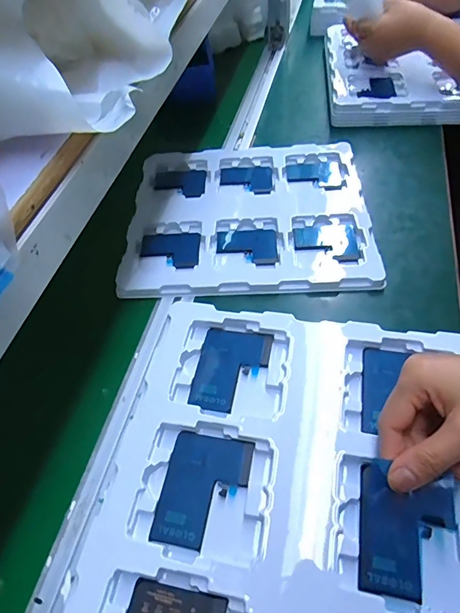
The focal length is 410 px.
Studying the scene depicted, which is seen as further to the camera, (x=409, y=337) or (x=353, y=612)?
(x=409, y=337)

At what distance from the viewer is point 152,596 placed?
0.873 feet

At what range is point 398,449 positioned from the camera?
27.4 cm

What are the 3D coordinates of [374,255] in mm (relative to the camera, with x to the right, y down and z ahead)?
(173, -61, 495)

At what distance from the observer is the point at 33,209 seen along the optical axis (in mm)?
266

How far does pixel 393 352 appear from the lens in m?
0.357

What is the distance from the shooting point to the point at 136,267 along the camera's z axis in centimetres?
51.8

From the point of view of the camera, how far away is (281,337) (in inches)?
14.57

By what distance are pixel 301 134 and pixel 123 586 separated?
653 millimetres

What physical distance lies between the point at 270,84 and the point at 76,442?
2.294ft

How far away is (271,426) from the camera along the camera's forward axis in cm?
32.0

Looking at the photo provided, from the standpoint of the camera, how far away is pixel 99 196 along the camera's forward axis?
0.338 m

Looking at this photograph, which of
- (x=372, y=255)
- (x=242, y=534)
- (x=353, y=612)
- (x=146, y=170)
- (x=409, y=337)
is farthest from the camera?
(x=146, y=170)

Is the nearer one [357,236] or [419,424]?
[419,424]

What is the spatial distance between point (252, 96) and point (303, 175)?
0.260 metres

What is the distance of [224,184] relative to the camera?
23.96 inches

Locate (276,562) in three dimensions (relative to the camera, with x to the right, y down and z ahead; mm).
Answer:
(30, 165, 267)

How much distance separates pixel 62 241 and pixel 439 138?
1.995 feet

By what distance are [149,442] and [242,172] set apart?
431 millimetres

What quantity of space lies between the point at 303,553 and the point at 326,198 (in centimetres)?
43.4

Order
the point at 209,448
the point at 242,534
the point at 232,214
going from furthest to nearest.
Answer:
the point at 232,214 > the point at 209,448 > the point at 242,534

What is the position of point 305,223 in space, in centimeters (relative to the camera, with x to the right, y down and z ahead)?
(9.9, -10.9, 54.2)

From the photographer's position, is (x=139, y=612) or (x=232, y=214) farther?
(x=232, y=214)
